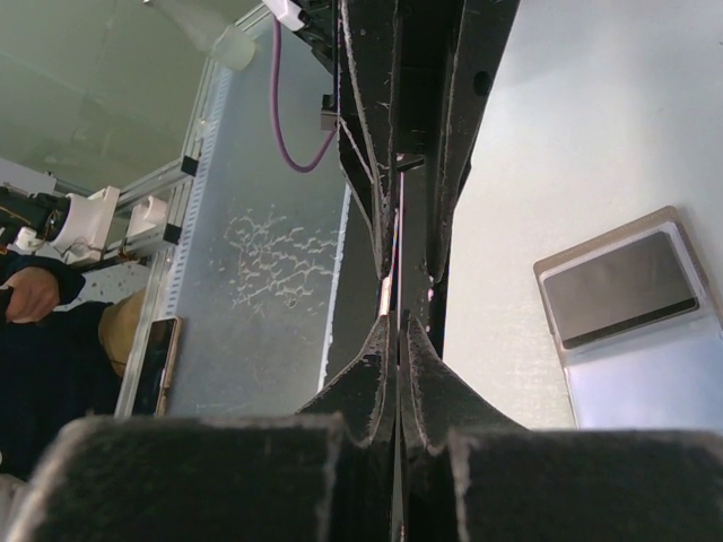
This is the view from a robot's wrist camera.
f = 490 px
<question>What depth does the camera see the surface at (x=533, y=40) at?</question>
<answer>0.430 m</answer>
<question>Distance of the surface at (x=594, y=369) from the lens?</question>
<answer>0.301 m</answer>
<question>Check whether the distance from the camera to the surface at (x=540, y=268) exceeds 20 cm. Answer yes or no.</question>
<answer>Yes</answer>
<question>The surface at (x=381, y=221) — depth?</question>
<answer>0.195 m</answer>
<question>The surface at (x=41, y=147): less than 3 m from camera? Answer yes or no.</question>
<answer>Yes</answer>
